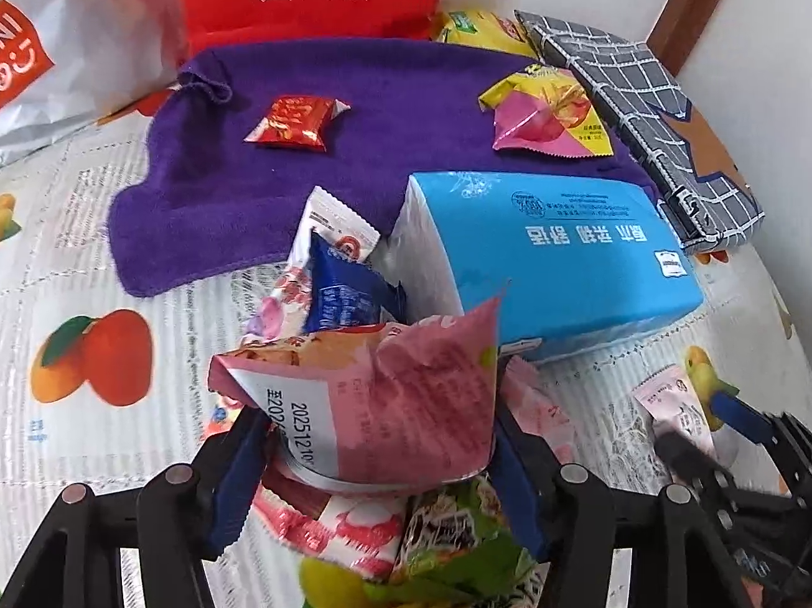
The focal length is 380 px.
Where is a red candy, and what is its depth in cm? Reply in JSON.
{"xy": [297, 119], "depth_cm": 21.7}
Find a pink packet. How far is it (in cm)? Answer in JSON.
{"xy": [387, 403], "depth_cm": 9.1}
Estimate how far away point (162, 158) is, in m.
0.175
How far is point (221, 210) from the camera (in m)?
0.160
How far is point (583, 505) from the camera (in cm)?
6.2
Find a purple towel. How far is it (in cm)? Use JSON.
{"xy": [218, 204], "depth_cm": 16.2}
